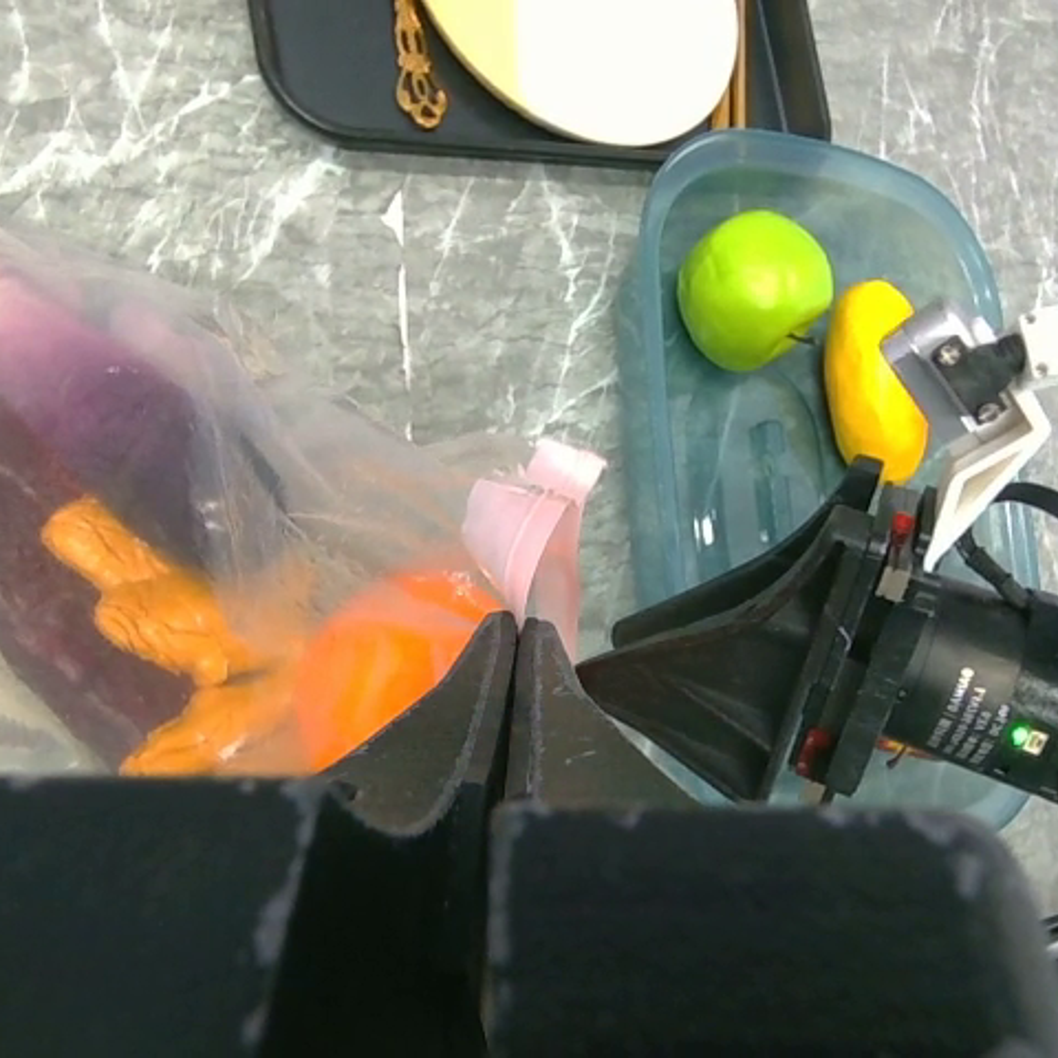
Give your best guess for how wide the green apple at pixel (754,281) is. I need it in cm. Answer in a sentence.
I'd say 7.9 cm.
